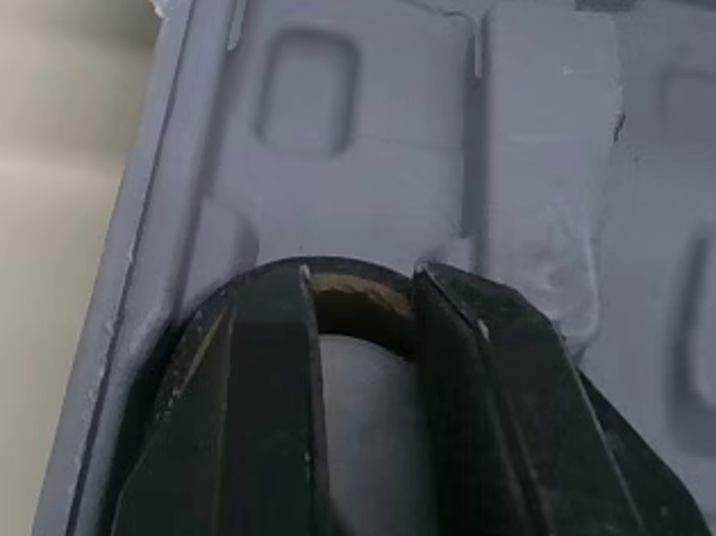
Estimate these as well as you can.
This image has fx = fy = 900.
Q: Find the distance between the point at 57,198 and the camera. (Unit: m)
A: About 0.124 metres
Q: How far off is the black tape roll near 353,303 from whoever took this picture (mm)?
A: About 101 millimetres
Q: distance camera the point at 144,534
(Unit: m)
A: About 0.062 metres
